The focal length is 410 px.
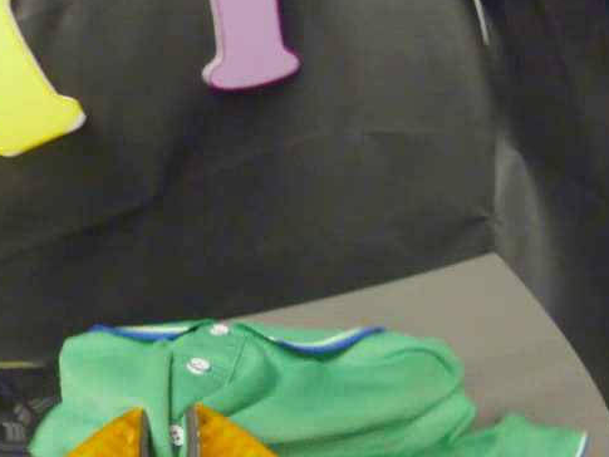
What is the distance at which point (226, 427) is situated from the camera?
117 mm

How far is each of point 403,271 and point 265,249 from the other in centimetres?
28.3

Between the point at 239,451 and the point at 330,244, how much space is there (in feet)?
2.125

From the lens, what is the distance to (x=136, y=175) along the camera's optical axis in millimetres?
566

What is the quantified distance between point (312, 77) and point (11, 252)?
596mm

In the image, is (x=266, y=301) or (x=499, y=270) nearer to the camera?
(x=499, y=270)

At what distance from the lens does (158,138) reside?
1.797ft

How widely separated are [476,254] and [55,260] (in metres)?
0.769

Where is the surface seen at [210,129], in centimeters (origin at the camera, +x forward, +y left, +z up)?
(57.0, 13.2, 16.8)

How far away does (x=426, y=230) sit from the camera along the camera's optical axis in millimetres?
725

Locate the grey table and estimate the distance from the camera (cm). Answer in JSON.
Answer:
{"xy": [489, 322], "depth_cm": 29.8}

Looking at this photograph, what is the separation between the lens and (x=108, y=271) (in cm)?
64.5

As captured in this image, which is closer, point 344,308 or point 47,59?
point 344,308

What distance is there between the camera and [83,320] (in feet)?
2.264

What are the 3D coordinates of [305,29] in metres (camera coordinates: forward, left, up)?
(0.528, -0.026, 0.331)

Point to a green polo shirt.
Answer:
[364,422]

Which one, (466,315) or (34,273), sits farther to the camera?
(34,273)

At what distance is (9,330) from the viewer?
642 millimetres

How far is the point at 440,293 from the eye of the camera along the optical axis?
33.5cm
